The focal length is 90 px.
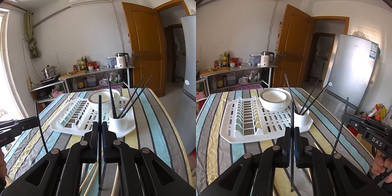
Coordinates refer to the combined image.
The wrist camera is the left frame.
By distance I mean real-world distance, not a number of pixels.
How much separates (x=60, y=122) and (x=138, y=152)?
404 millimetres

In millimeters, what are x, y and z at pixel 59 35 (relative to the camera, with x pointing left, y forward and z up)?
(750, 1421, 1235)

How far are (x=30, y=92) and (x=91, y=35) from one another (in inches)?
61.45

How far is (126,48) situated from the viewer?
5.282 ft

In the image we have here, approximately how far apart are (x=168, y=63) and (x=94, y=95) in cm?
307.8

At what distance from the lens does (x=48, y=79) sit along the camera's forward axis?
138.3 centimetres

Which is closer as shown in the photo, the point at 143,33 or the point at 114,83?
the point at 143,33

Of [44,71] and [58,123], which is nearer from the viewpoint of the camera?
[58,123]

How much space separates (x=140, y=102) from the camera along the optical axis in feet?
1.57

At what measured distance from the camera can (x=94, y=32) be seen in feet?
4.77

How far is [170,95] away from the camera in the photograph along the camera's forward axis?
5.641ft

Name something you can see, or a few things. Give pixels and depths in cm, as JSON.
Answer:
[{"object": "cup", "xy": [118, 121], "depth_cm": 29.3}, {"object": "wooden door", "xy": [145, 45], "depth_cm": 125.6}]

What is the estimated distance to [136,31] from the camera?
1.15m

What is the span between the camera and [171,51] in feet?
6.54

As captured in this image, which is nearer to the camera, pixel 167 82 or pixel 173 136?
pixel 173 136

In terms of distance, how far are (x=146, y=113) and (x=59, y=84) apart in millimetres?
1340

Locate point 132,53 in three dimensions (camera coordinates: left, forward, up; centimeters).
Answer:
(-55.7, 133.0, 73.9)

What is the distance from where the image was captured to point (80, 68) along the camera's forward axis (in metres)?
1.71
